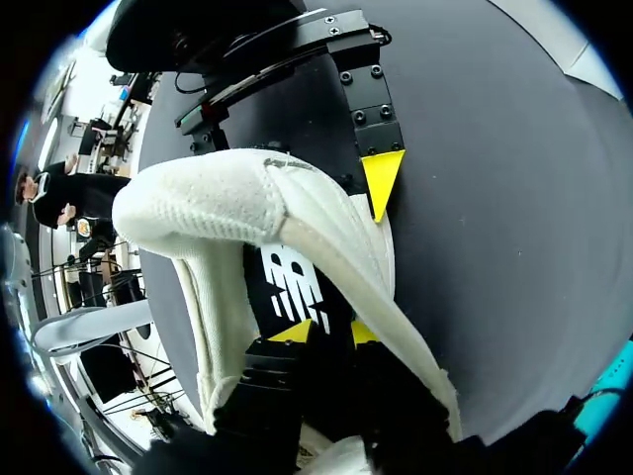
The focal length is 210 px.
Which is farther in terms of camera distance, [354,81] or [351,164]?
[351,164]

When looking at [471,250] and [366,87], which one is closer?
[366,87]

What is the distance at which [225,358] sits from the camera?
74 millimetres

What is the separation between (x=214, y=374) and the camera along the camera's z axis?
2.66 inches

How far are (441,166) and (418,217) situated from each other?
0.036 metres

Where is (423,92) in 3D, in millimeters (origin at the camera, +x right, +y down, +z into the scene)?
(66, -108, 109)

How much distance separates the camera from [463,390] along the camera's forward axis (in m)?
0.107

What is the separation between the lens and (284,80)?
0.471 ft

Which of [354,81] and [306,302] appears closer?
[354,81]

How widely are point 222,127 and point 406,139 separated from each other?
0.177 metres

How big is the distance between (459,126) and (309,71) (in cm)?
13.1

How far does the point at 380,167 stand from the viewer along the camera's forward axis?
87mm

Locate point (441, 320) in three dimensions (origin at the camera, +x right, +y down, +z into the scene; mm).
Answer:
(71, 49, 115)

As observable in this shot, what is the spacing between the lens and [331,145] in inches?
5.21

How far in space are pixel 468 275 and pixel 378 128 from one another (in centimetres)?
10.0

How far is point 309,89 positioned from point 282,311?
16.5 cm

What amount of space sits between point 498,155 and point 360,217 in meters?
0.107

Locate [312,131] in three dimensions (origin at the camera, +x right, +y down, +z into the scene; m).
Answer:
(-0.014, -0.083, 0.137)

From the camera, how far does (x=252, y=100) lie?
0.509 ft

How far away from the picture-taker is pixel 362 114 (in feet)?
0.250

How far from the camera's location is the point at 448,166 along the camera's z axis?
0.109 metres
